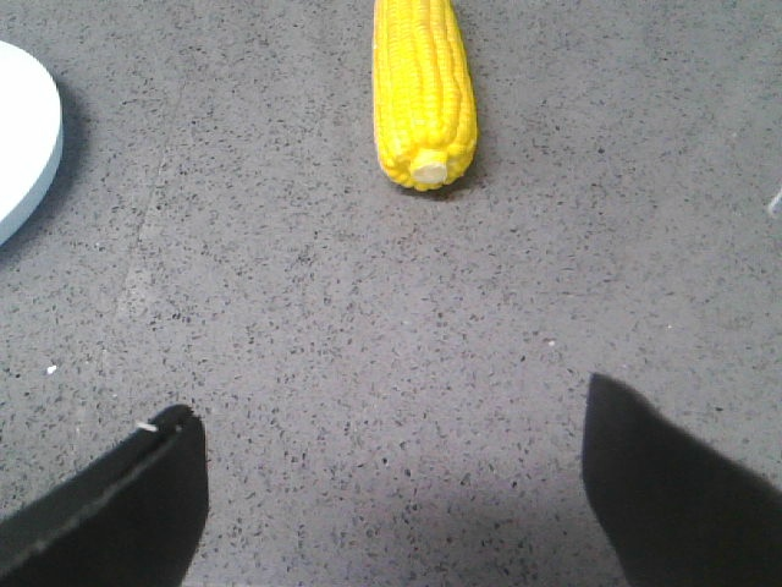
The in-plane displacement between the gripper axis and the corn amounts to 1.3 centimetres to the right and 5.0 centimetres up.
The corn lies ahead of the gripper tips, along the gripper axis, by 19.9 centimetres.
